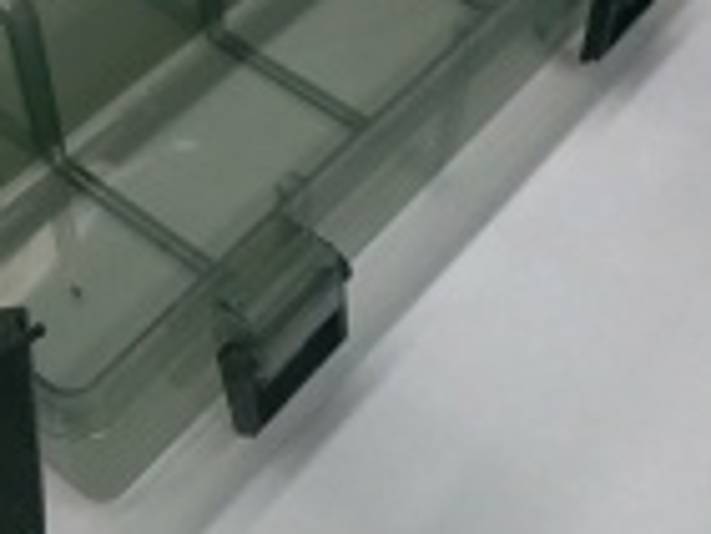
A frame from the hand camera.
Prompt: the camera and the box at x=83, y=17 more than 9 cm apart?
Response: Yes

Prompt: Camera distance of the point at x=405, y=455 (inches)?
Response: Around 8 in

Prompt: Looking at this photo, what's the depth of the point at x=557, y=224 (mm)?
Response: Around 224 mm

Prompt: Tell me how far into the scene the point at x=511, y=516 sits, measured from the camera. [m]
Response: Around 0.19 m

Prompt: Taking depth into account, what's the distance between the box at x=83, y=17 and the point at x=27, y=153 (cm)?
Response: Around 3 cm

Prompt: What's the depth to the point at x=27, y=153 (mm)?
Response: Around 213 mm

